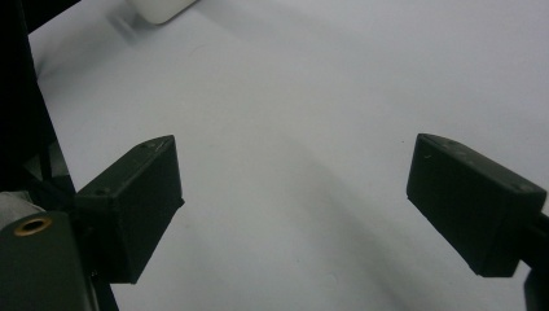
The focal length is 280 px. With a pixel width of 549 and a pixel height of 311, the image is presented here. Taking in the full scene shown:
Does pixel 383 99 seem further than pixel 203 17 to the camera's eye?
No

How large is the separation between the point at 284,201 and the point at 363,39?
0.149m

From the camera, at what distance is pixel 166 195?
0.090 m

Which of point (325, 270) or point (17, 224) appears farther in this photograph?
point (325, 270)

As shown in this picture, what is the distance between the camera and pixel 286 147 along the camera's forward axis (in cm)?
19.1

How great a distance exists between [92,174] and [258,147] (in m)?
0.145

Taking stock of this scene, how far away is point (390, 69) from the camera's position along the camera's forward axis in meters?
0.202

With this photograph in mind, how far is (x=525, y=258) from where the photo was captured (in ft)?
0.220

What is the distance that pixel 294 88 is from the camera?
8.62 inches

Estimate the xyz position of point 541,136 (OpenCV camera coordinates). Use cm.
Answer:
(14.1, -1.0, 14.8)

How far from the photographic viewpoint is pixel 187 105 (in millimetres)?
244

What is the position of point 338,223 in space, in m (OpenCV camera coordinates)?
(0.035, 0.037, 0.154)

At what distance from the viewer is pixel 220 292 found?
152mm

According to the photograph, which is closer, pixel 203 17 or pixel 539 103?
pixel 539 103

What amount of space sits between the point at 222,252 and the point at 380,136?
0.118m

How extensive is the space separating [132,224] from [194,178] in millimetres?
130

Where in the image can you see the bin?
(159,9)

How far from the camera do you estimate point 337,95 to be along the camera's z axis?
7.99 inches
